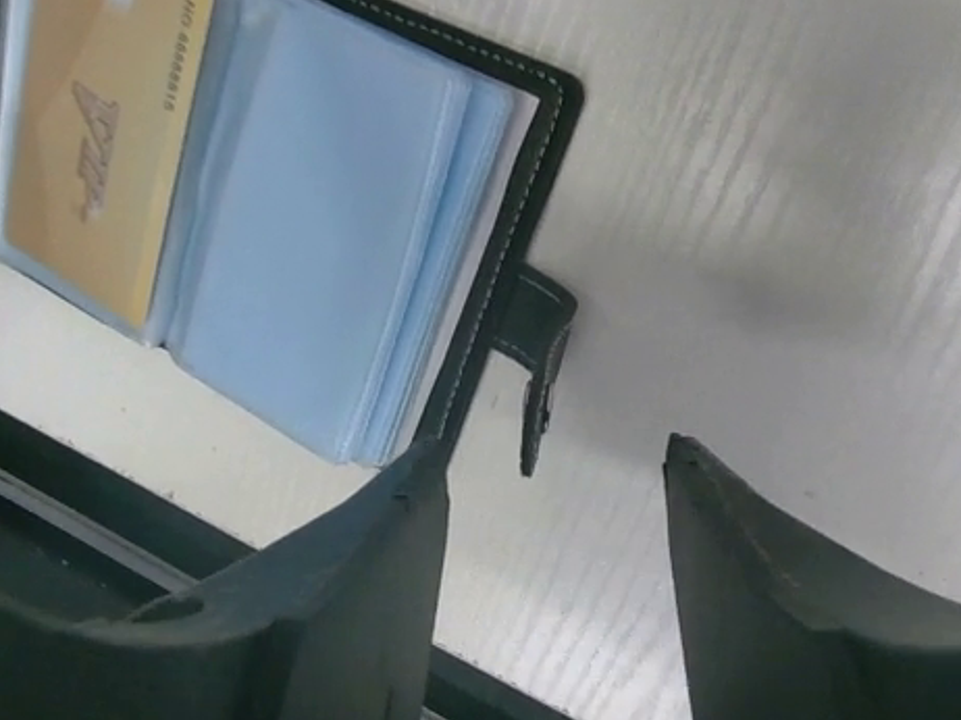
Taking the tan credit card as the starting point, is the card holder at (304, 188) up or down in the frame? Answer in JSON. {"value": "down"}
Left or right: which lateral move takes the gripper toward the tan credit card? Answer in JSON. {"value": "left"}
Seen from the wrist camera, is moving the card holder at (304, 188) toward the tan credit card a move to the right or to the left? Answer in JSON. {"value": "left"}
